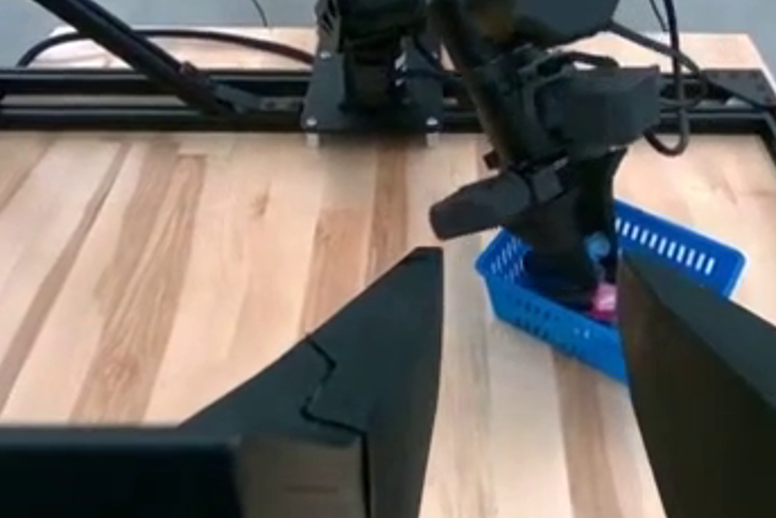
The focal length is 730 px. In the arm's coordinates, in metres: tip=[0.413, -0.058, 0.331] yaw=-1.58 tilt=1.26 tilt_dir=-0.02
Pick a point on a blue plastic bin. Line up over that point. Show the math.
Blue plastic bin: at (700, 256)
Where the gripper would land: below the image
Gap right in the image ≈ 0.165 m
Gap up in the image ≈ 0.284 m
Image right, in the arm's axes = (cos(yaw), sin(yaw)) = (cos(-1.58), sin(-1.58)) = (-0.009, -1.000)
Image up, in the arm's axes = (-sin(yaw), cos(yaw)) = (1.000, -0.009)
Move = gap right × image right + gap up × image up = 0.165 × (-0.009, -1.000) + 0.284 × (1.000, -0.009) = (0.283, -0.168) m
Target = tip + move = (0.413, -0.058) + (0.283, -0.168) = (0.696, -0.226) m
Length of the move = √(0.283² + (-0.168)²) = 0.329 m
Lined up already (within 0.02 m)? 0.329 ≥ 0.02, so no
